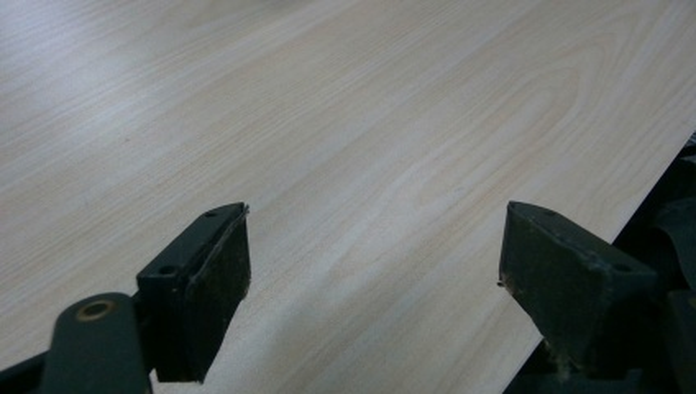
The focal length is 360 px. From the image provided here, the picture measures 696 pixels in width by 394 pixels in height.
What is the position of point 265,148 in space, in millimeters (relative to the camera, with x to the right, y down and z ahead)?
(-39, -23, 166)

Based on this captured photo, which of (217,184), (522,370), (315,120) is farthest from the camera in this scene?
(315,120)

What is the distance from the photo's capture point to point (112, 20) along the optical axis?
21.6 cm

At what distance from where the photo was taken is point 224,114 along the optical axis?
17.7 centimetres

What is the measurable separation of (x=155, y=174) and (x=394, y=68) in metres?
0.133

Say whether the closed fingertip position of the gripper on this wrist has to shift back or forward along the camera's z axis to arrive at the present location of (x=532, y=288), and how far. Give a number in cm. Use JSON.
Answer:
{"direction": "back", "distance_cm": 2.9}

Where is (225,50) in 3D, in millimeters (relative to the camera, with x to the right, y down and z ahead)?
(-70, -84, 203)

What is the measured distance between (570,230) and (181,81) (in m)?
0.190

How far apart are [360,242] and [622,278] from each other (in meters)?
0.091

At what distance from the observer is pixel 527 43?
211 mm

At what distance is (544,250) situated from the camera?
8.0 cm

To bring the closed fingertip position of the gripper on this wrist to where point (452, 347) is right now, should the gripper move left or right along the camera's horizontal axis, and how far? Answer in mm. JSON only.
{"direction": "right", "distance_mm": 26}

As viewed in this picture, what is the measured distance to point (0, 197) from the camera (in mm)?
150

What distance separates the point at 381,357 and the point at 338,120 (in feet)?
0.356

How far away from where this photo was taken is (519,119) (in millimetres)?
178

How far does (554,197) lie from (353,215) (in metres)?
0.088

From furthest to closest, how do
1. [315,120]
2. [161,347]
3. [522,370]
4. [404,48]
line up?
[404,48] > [315,120] > [522,370] > [161,347]

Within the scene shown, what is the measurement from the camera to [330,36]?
0.690ft

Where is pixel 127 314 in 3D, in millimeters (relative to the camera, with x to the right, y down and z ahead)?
(-37, 20, 59)

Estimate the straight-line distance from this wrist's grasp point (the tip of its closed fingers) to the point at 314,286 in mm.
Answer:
39

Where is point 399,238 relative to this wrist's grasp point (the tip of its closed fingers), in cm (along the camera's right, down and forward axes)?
(1.1, 0.9, 3.0)

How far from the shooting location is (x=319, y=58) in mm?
200

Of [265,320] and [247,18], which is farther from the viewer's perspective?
[247,18]

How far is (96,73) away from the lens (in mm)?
191

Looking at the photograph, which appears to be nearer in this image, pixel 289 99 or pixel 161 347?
pixel 161 347

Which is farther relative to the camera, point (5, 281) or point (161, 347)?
point (5, 281)

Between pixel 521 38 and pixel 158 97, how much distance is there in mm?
209
